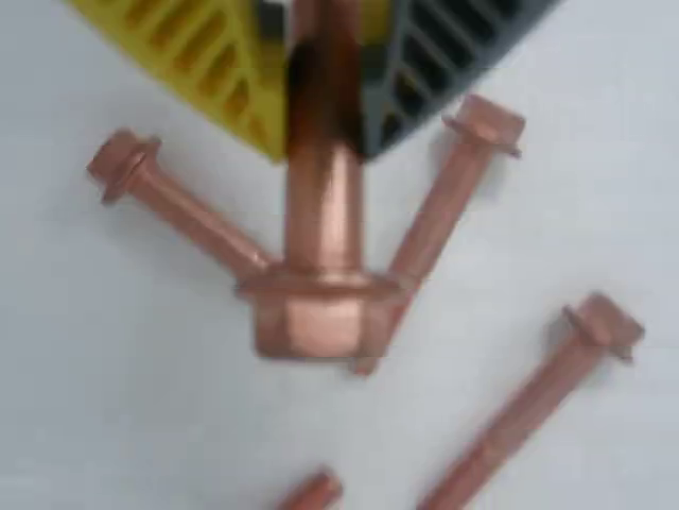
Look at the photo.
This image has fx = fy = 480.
Estimate how far from the lens point (459,455) is.
(1) 23cm
(2) 44cm
(1) 23cm
How long would a straight line from point (275,245) to point (459,455) be?
(1) 57cm
(2) 27cm
(3) 13cm
(4) 6cm
(3) 13cm
Range to point (469,442)?
(1) 51cm
(2) 15cm
(3) 23cm
(4) 34cm
(3) 23cm
How far off is point (527,451) from whoever took this picture?
(1) 10cm
(2) 34cm
(3) 15cm
(4) 23cm
(4) 23cm
Roughly how far is point (527,451) from point (469,442) in the actual scene?
(1) 3cm
(2) 1cm
(1) 3cm
Camera-to-point (275,245) range?
(1) 38cm
(2) 97cm
(3) 61cm
(4) 23cm
(4) 23cm
